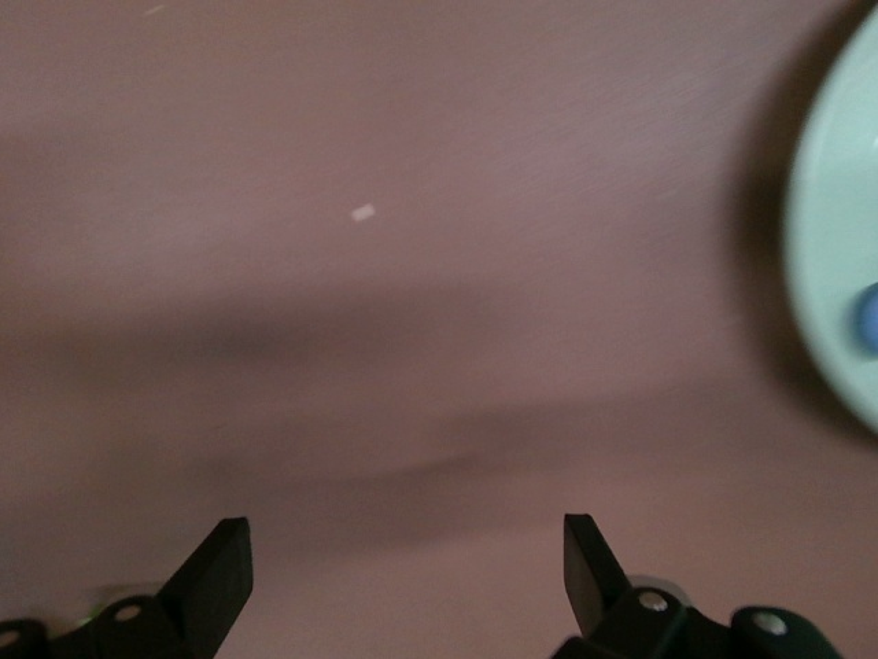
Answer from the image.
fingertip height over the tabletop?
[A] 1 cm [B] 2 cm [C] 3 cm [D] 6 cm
D

